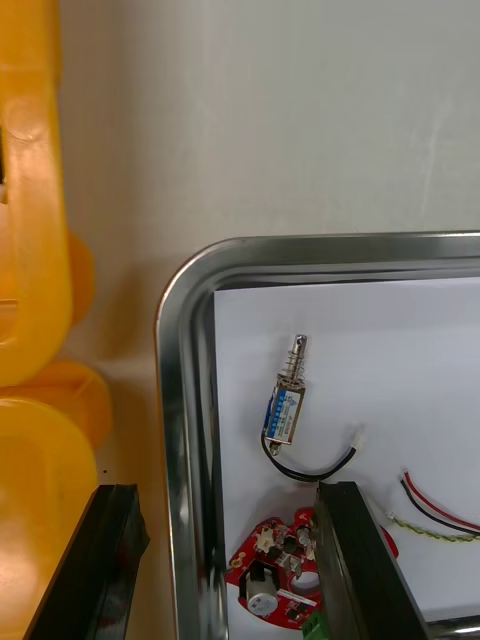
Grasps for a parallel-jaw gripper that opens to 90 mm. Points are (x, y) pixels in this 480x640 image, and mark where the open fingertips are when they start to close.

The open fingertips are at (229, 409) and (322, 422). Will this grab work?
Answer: Yes

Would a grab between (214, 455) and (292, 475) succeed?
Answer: No

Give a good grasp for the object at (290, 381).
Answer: [[248, 388], [315, 406]]

